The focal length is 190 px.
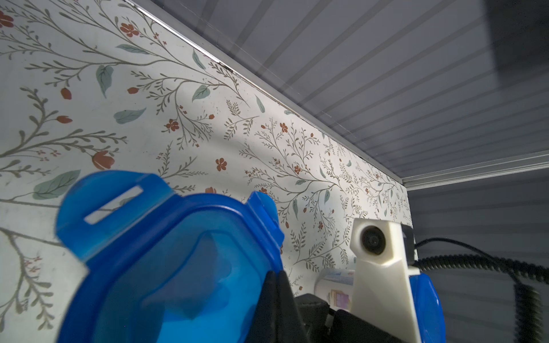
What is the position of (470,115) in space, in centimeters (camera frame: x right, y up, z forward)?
(42.1, 11.2, 40.9)

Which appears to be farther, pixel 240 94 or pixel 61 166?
pixel 240 94

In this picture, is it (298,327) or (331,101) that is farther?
(331,101)

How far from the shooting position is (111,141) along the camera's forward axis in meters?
0.185

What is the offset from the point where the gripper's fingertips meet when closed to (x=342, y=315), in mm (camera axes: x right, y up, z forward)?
(52, -50, 48)

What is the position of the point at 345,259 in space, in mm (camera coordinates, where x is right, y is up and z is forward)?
(141, -161, 377)

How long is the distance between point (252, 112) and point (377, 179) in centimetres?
43.5

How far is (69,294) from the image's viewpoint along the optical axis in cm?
14.7

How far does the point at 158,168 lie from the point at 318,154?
0.951ft

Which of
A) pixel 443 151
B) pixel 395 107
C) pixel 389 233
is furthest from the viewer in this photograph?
pixel 443 151

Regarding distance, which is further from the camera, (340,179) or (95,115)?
(340,179)

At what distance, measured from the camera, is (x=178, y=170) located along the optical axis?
218 mm

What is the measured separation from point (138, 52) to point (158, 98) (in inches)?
2.05

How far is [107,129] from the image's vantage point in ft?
0.606

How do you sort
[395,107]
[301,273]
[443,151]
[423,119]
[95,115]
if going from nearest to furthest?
[95,115] < [301,273] < [395,107] < [423,119] < [443,151]

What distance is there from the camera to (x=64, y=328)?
0.065m

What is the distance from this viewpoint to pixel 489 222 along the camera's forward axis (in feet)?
1.865

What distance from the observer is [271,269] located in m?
0.097

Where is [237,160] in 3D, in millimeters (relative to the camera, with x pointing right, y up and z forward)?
(-51, 15, 270)

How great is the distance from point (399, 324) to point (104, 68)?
1.067ft

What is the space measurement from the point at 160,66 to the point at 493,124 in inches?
25.87

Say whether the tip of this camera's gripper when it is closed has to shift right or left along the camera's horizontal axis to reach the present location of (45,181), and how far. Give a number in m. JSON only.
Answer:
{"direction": "left", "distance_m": 0.181}

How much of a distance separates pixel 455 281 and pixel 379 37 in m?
0.714

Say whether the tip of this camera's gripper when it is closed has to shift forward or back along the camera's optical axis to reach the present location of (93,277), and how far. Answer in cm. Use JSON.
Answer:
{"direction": "back", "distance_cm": 2.5}

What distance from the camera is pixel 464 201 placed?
621 millimetres

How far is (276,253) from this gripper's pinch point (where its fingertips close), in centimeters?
1.2

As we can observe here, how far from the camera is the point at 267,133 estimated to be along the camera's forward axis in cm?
31.9
